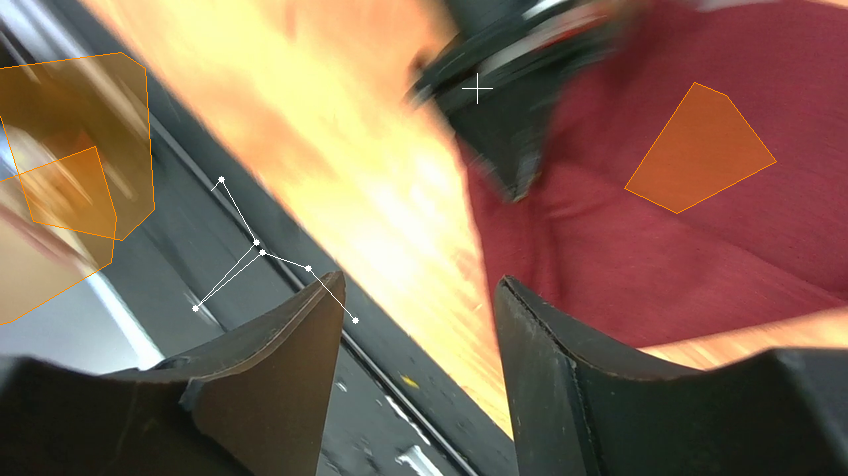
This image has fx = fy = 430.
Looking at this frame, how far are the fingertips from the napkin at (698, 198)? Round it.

20 cm.

